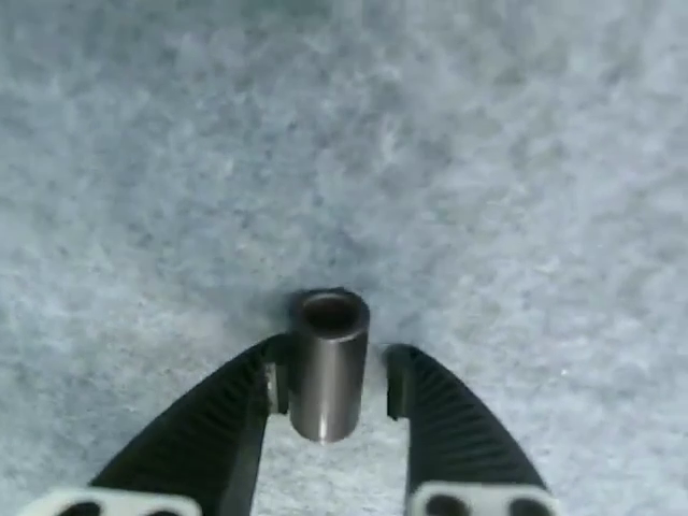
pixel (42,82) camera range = 9.2 cm
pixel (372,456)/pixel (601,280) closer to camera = pixel (601,280)
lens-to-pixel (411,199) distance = 9.8 cm
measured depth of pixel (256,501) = 16.5 cm
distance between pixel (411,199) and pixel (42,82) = 7.4 cm
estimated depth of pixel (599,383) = 12.1 cm
